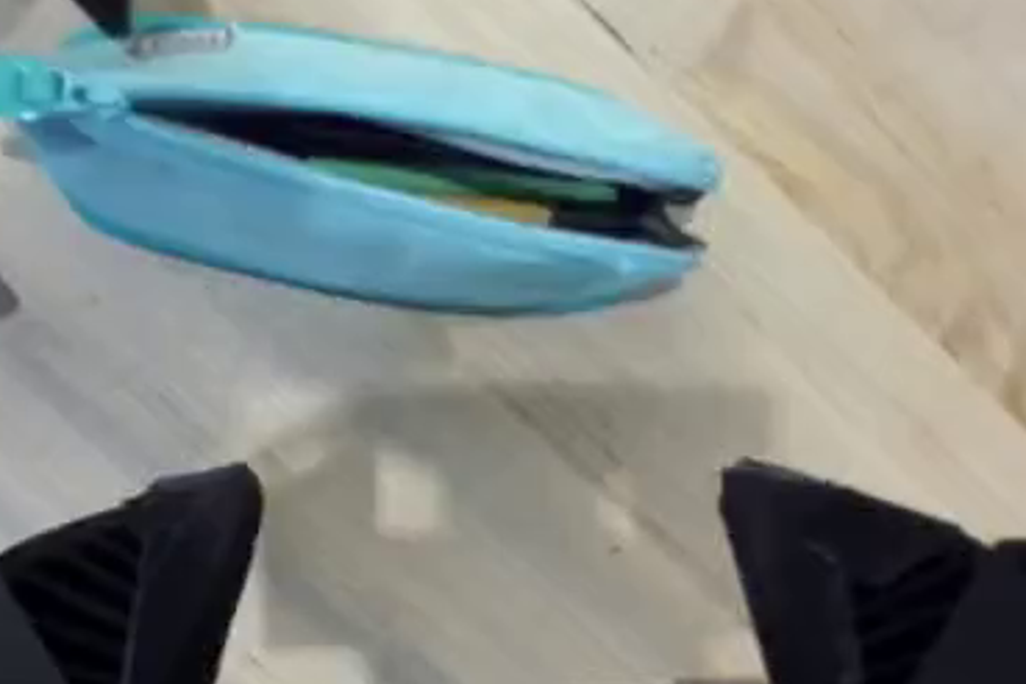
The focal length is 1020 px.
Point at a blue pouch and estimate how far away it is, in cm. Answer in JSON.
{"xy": [287, 193], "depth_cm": 29.9}
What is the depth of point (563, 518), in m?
0.40
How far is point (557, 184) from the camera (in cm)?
35.0
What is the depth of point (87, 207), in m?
0.35
